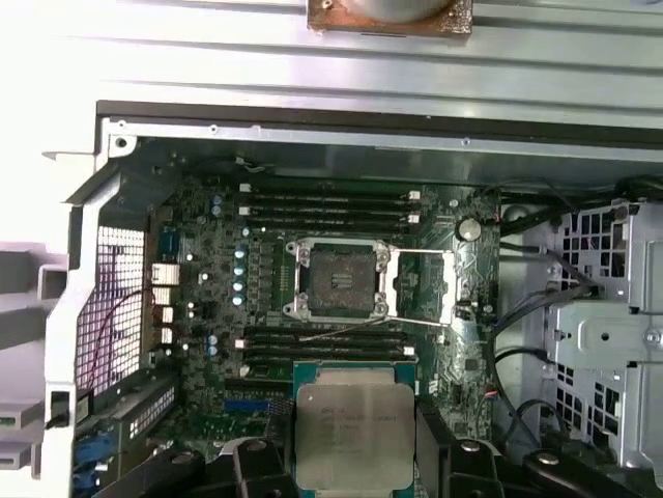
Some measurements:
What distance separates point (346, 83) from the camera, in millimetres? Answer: 397
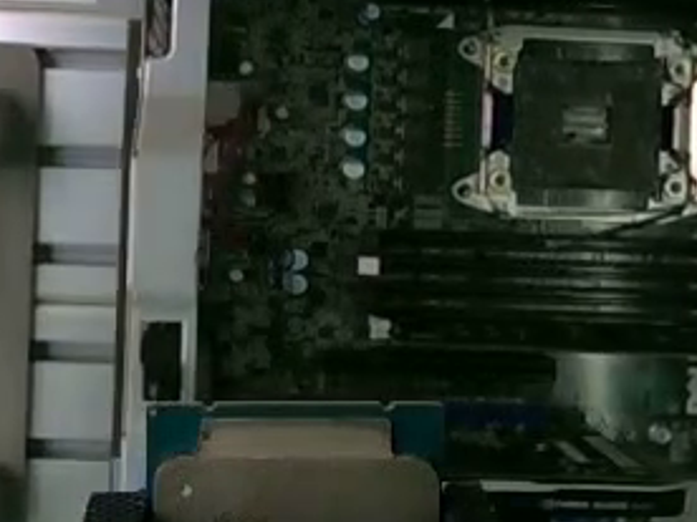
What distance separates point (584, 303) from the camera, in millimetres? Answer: 411
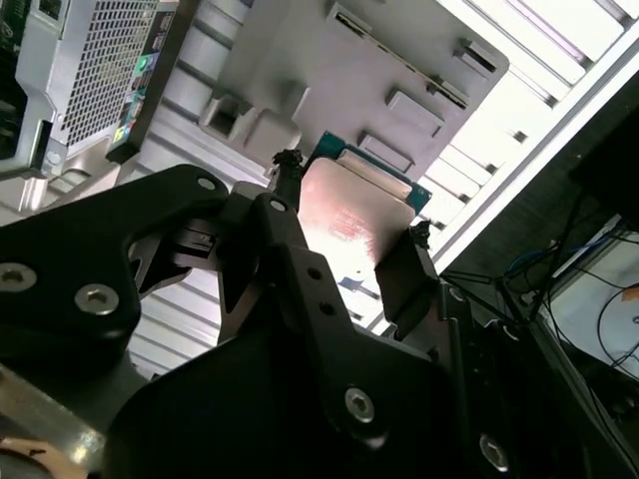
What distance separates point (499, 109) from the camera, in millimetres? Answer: 374
